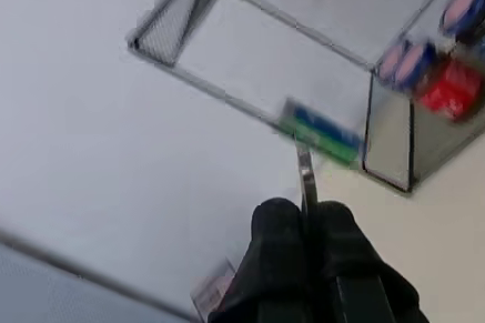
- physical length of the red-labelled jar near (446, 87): 8.5 centimetres.
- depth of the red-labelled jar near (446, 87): 42.0 centimetres.
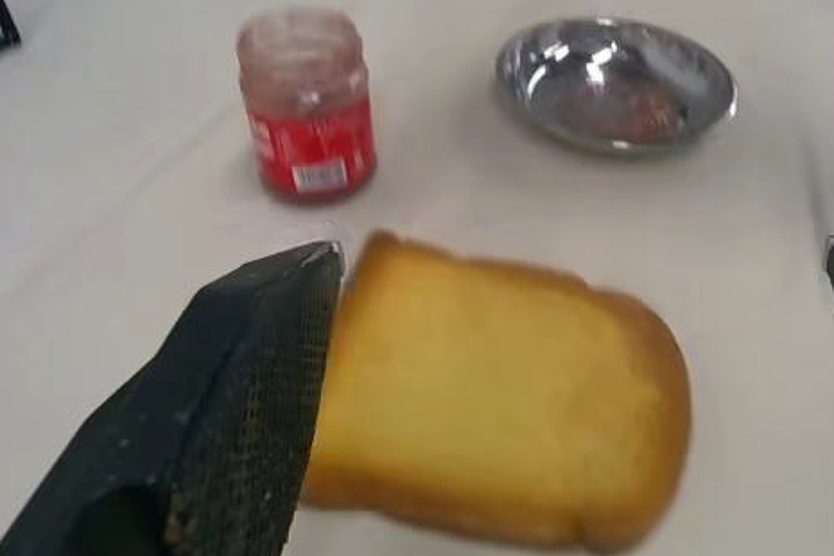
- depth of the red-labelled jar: 32.5 centimetres.
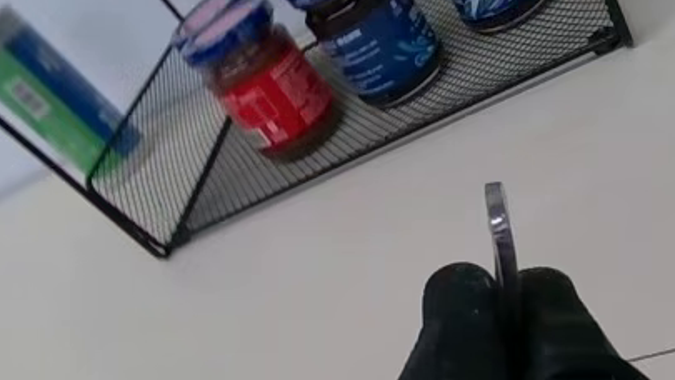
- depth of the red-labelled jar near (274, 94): 36.3 centimetres.
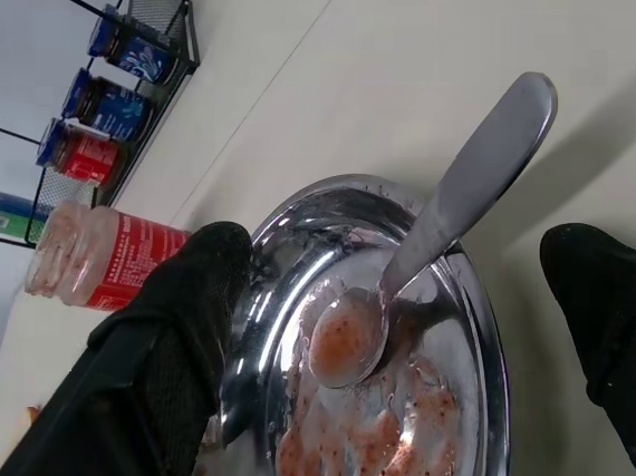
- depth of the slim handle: 7.3 centimetres.
